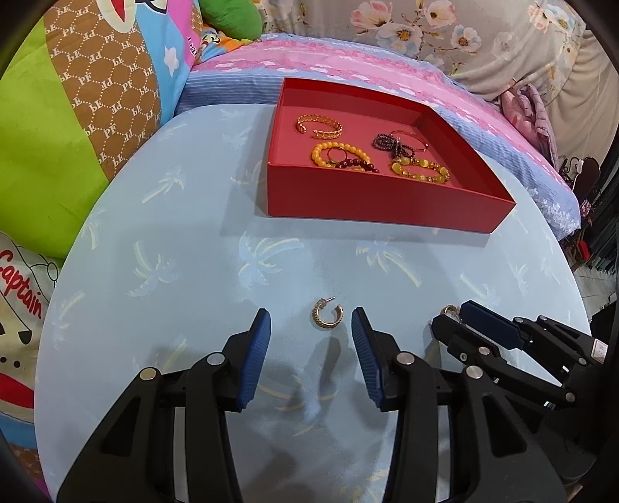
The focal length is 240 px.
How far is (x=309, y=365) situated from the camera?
0.123 m

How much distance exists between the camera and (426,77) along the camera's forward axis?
2.111 ft

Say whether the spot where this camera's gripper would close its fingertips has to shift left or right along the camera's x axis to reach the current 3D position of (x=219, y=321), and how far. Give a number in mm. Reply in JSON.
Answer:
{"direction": "left", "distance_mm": 53}

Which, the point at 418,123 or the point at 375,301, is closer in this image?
the point at 375,301

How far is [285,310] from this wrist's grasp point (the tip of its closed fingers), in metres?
0.017

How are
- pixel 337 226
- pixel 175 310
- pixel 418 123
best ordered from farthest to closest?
pixel 418 123 → pixel 337 226 → pixel 175 310

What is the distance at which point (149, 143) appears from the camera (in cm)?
23.0

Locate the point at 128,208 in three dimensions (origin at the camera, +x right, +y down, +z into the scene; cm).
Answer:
(-16.4, -3.9, 16.7)

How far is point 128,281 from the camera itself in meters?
0.131

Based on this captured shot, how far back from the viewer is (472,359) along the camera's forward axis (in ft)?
0.308

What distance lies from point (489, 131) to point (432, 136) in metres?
0.291

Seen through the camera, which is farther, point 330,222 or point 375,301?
point 330,222

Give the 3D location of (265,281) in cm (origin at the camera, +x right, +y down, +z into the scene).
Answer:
(-2.8, 1.9, 14.9)

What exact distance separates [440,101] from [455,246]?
455 millimetres

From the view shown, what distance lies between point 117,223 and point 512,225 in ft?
1.464

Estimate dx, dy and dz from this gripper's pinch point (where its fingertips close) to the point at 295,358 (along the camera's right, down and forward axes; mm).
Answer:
(-8, 26, -6)

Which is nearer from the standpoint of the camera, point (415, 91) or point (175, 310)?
point (175, 310)

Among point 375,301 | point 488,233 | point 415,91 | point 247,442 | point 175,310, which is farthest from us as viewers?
point 415,91

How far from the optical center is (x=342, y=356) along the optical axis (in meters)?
0.128

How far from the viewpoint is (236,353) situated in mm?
82

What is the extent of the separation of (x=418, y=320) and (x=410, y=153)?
0.229m

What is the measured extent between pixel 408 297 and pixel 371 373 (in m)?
0.090

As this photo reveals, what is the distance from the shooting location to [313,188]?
0.516 ft

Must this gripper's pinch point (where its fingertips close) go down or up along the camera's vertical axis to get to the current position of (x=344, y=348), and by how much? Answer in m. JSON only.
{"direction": "down", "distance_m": 0.022}

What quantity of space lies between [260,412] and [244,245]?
0.109 meters

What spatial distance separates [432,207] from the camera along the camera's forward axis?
176mm

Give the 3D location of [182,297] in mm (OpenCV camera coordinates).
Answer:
(-81, 29, 134)
